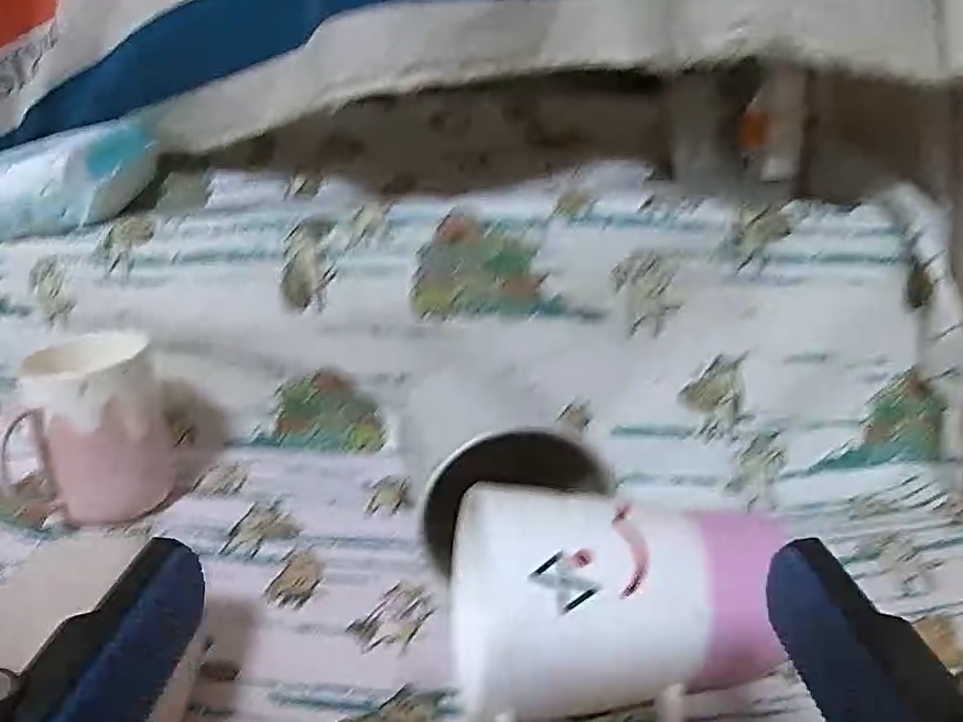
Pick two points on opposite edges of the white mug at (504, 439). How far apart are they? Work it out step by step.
True size: about 6.6 cm
Endpoints: (411, 485), (556, 415)
Size in the image = sqrt((556 - 411)^2 + (485 - 415)^2) = 161 px
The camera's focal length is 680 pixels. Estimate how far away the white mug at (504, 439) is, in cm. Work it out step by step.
Distance from the camera = focal length * true size / size in the image = 680 * 6.6 / 161 = 27.9 cm
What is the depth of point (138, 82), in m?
0.425
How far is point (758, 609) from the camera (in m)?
0.192
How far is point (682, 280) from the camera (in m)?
0.379
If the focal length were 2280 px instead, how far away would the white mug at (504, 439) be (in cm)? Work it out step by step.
Distance from the camera = focal length * true size / size in the image = 2280 * 6.6 / 161 = 93.5 cm
